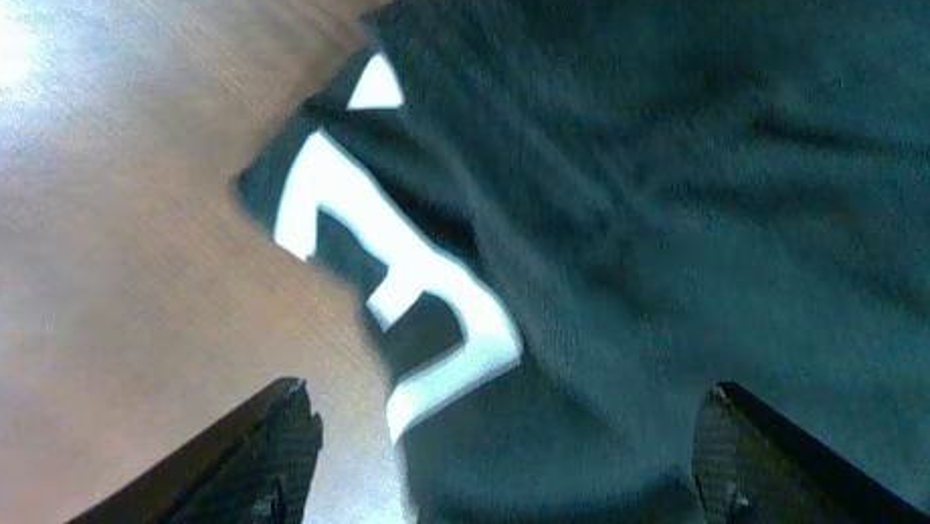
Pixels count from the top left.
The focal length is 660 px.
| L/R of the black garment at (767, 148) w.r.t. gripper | right |
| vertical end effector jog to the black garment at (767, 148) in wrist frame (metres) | up by 0.005 |
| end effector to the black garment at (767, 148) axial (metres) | 0.090 |
